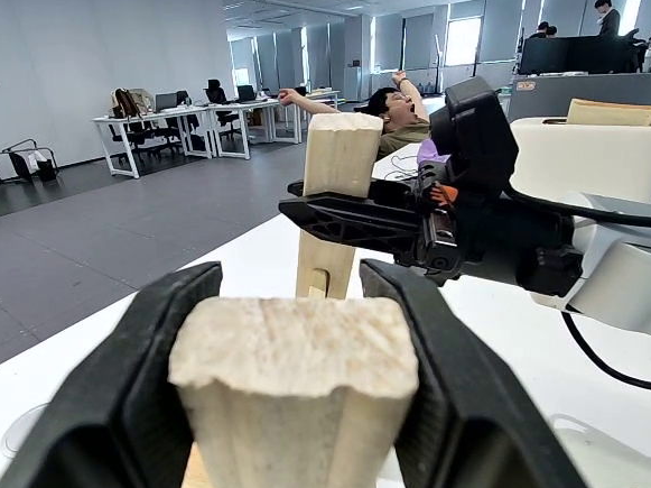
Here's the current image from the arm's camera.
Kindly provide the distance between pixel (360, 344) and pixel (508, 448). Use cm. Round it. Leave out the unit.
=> 3
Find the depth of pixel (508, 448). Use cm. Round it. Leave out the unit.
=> 5
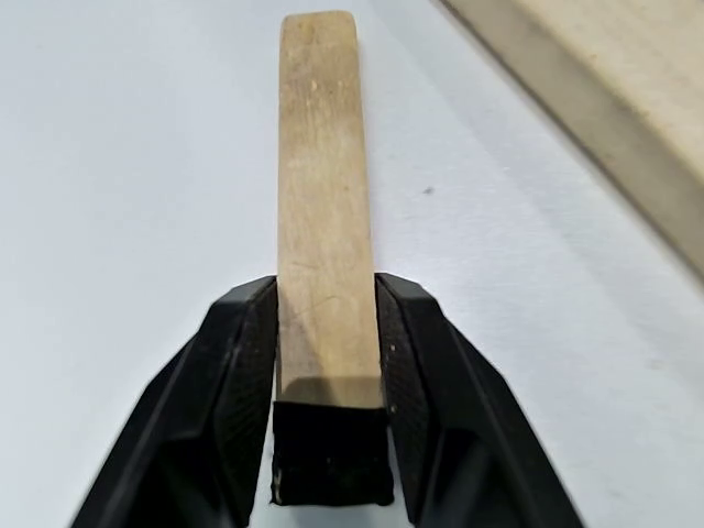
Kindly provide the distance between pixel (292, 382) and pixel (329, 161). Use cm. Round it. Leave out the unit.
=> 6
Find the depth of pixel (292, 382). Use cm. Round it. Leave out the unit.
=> 8
